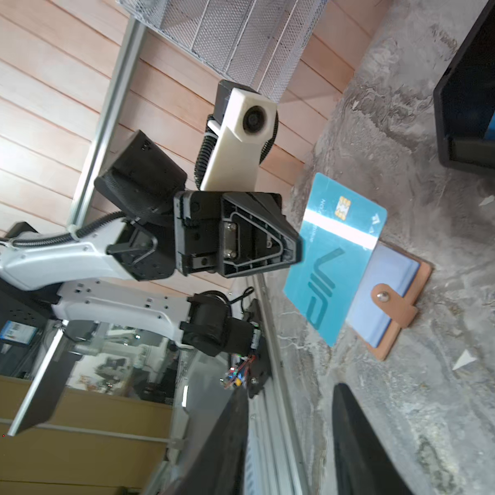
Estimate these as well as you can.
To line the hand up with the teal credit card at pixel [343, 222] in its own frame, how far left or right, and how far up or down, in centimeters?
The in-plane displacement from the gripper axis to the teal credit card at pixel [343, 222] amounts to 3.2 cm to the right and 2.9 cm up.
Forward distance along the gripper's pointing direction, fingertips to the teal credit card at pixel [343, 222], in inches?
Roughly 3.0 in.
